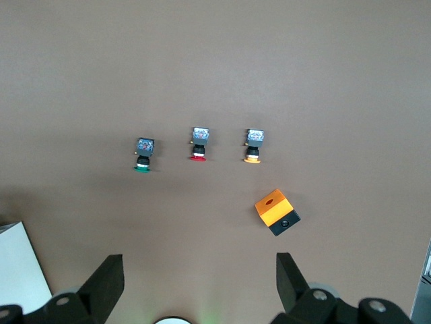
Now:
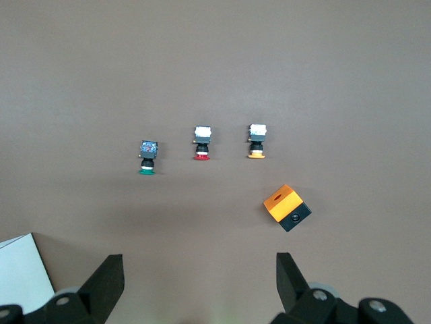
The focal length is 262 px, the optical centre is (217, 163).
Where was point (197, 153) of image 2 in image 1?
[194, 154]
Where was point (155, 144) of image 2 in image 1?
[151, 142]
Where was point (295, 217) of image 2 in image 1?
[284, 223]
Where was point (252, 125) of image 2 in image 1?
[250, 131]
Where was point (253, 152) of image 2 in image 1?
[249, 156]
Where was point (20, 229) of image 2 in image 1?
[10, 217]
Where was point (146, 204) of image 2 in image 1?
[139, 200]
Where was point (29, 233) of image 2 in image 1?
[19, 222]
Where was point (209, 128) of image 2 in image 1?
[207, 130]
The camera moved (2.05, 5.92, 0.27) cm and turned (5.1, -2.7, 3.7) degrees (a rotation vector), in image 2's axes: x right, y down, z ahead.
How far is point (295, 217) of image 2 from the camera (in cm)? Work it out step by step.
Same point in image 1: (284, 223)
Lens distortion: small
With the camera's turn undone = (284, 223) rotated by (-5.1, 2.7, -3.7) degrees = (304, 244)
Parallax in y = 244 - 217 = 27 px
Pixels from centre = 244 - 163 = 81 px
Depth = (focal length × move down - pixels from centre × move ahead) / parallax = (262 × 5.92 - 81 × 0.27) / 27 = (1551.04 - 21.87) / 27 = 1529.17 / 27 = 56.6 cm
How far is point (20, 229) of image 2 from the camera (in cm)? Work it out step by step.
Same point in image 1: (10, 217)
Lens distortion: small
With the camera's turn undone = (10, 217) rotated by (-5.1, 2.7, -3.7) degrees = (29, 252)
Parallax in y = 252 - 229 = 23 px
Pixels from centre = 252 - 163 = 89 px
Depth = (focal length × move down - pixels from centre × move ahead) / parallax = (262 × 5.92 - 89 × 0.27) / 23 = (1551.04 - 24.03) / 23 = 1527.01 / 23 = 66.4 cm
